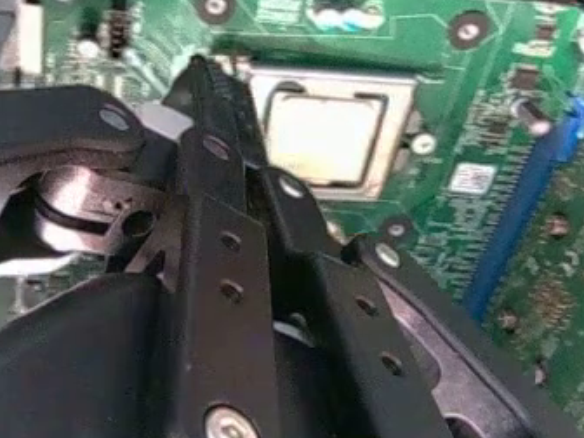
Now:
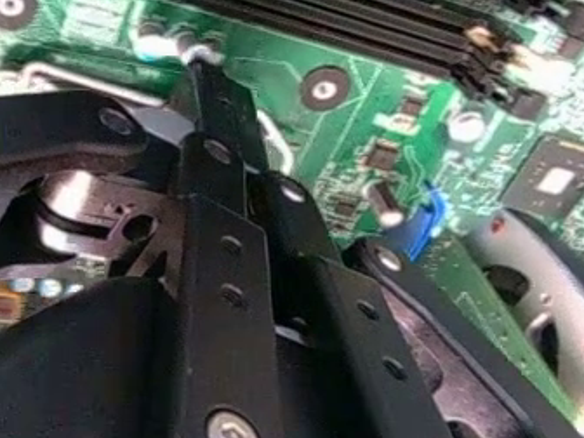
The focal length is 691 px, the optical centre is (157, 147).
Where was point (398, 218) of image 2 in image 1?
[547, 126]
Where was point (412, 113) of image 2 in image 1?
[546, 38]
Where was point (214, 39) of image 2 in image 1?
[374, 5]
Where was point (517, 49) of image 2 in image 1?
out of view
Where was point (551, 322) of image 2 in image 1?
out of view
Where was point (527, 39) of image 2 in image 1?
out of view
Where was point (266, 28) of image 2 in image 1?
out of view
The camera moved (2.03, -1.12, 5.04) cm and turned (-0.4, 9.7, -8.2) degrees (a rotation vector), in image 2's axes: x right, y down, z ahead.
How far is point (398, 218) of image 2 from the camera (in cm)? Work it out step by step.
Match in image 1: (547, 126)
Lens distortion: small
Corrected for the turn = (547, 126) rotated by (0.4, -9.7, 8.2) degrees = (405, 167)
Shift in y = 167 − 218 = -51 px
Pixels from centre = 167 − 147 = 20 px
Depth = (focal length × move down − pixels from centre × move ahead) ÷ shift = (691 × (-1.12) − 20 × 5.04) ÷ (-51) = (-773.92 − 100.8) ÷ (-51) = -874.72 ÷ (-51) = 17.2 cm
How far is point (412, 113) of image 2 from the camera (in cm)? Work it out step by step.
Match in image 1: (546, 38)
Lens distortion: small
Corrected for the turn = (546, 38) rotated by (0.4, -9.7, 8.2) degrees = (415, 86)
Shift in y = 86 − 113 = -27 px
Pixels from centre = 86 − 147 = -61 px
Depth = (focal length × move down − pixels from centre × move ahead) ÷ shift = (691 × (-1.12) − (-61) × 5.04) ÷ (-27) = (-773.92 − (-307.44)) ÷ (-27) = -466.48 ÷ (-27) = 17.3 cm
